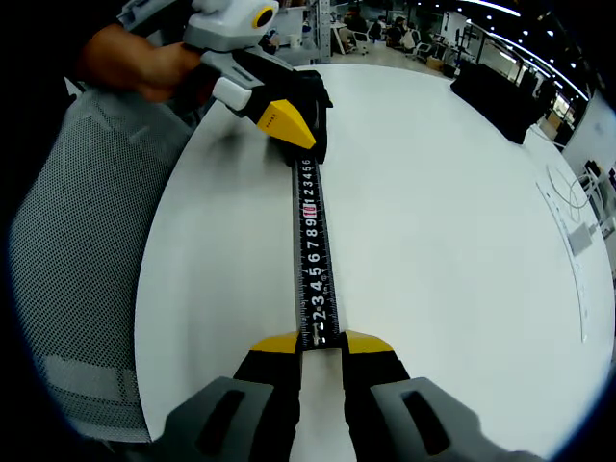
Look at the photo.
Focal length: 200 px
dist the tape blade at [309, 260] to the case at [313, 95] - 135 millimetres
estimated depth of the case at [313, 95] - 144 millimetres
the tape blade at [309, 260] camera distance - 137 millimetres
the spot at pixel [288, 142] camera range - 184 millimetres
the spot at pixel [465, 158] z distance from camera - 203 millimetres
